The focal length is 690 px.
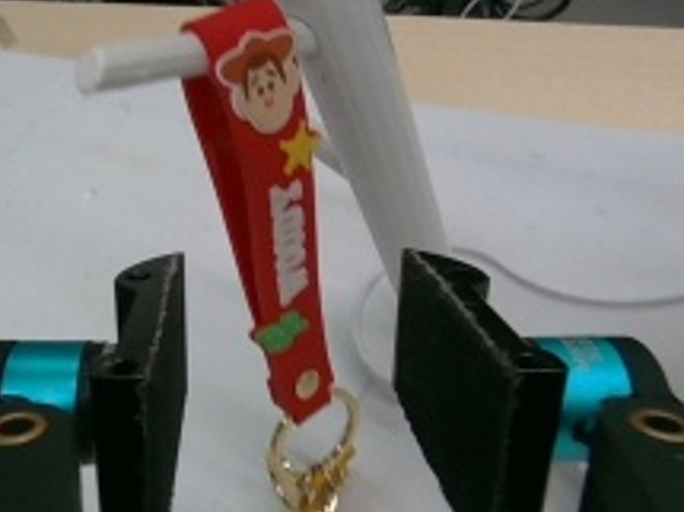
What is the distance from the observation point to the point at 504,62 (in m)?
0.353

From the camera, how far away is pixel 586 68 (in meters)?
0.336

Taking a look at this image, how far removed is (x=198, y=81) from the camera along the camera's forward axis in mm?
120

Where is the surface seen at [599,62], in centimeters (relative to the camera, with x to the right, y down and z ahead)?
(11.2, -8.6, 33.6)

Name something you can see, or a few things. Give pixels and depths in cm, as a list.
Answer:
- gold clasp (316, 475): 19.4 cm
- red strap (272, 208): 13.8 cm

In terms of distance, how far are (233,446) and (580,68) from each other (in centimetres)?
23.0

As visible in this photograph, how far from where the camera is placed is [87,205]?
1.145ft

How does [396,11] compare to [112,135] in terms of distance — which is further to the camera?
[396,11]

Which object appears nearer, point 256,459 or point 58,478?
point 58,478

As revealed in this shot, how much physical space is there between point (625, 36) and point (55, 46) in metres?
0.379

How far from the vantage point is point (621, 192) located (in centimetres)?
26.5

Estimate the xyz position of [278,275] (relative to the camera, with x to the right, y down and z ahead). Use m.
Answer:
(-0.014, 0.004, 0.150)

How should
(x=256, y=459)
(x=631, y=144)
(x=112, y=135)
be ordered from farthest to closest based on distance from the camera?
(x=112, y=135), (x=631, y=144), (x=256, y=459)

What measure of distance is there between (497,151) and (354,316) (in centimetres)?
9.6

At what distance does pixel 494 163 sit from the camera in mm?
290

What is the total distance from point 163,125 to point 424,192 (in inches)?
8.97

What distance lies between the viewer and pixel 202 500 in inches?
9.13

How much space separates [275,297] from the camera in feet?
0.501
